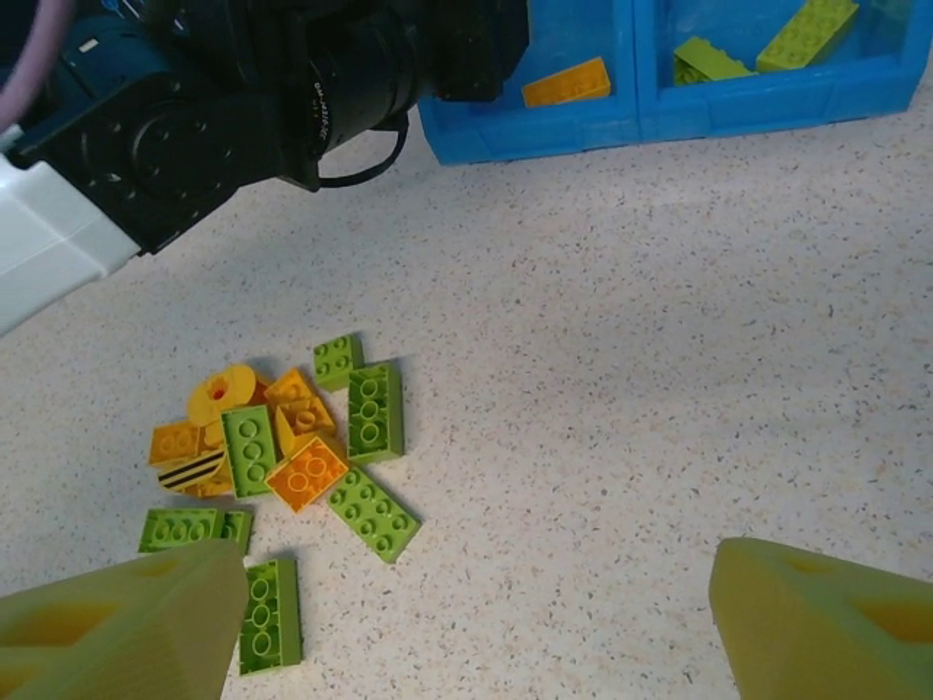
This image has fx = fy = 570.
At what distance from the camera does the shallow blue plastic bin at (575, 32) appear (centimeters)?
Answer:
Somewhere near 48 cm.
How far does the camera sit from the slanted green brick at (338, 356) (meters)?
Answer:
Somewhere near 0.42 m.
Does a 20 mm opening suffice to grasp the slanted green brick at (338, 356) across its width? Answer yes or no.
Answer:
No
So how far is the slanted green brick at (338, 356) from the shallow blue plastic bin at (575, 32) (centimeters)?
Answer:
approx 34 cm
